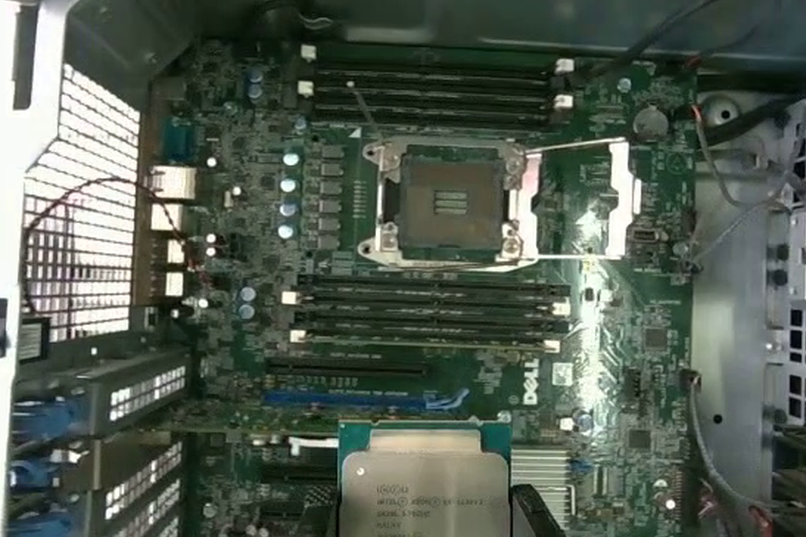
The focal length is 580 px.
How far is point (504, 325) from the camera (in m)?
0.331
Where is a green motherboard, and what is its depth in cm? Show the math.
Location: (408, 266)
Endpoints: (190, 304), (689, 309)
Size in pixels = √((689 − 190)² + (309 − 304)²) = 499 px
Physical size ≈ 28.7 cm
Depth = focal length × physical size / size in pixels = 580 × 28.7 / 499 = 33.4 cm
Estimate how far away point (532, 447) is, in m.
0.327
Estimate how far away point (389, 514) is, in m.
0.142
